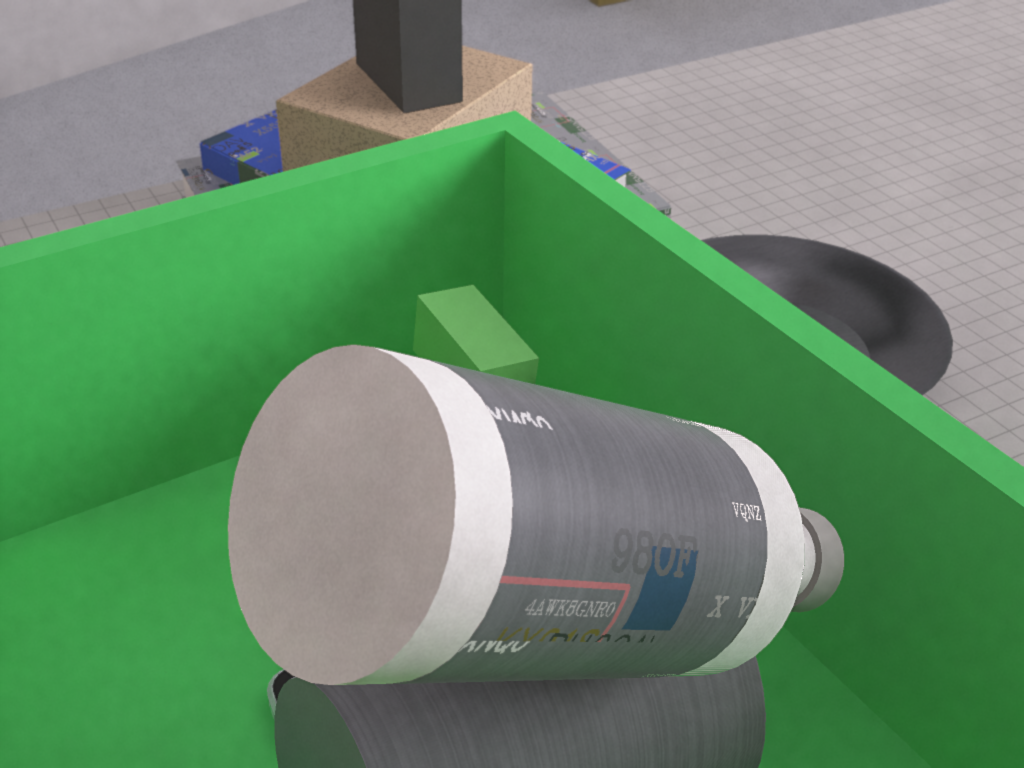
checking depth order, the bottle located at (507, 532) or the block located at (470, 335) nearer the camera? bottle
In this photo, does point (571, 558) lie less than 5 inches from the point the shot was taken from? nope
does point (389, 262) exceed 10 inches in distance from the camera yep
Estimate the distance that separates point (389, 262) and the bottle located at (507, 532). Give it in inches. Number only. 12.6
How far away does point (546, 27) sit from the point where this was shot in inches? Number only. 131.0
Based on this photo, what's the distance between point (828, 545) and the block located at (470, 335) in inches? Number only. 6.2
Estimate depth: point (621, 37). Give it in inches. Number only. 129.2
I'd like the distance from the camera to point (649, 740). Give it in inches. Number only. 13.7
